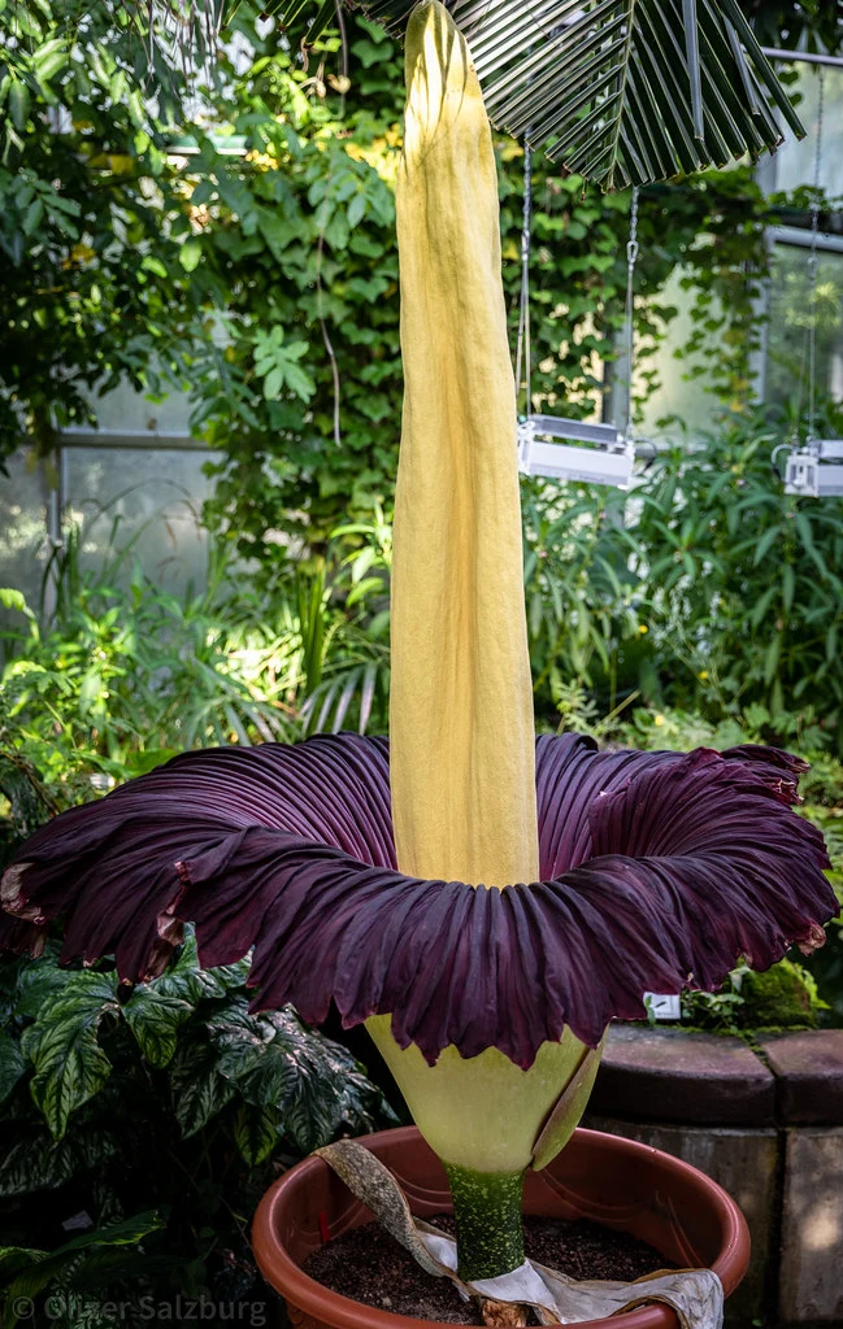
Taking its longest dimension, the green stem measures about 0.5 ft.
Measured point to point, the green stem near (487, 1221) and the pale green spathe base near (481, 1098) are 0.8 ft apart.
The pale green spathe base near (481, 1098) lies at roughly 8.9 ft from the camera.
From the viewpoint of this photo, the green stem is 9.3 ft away.
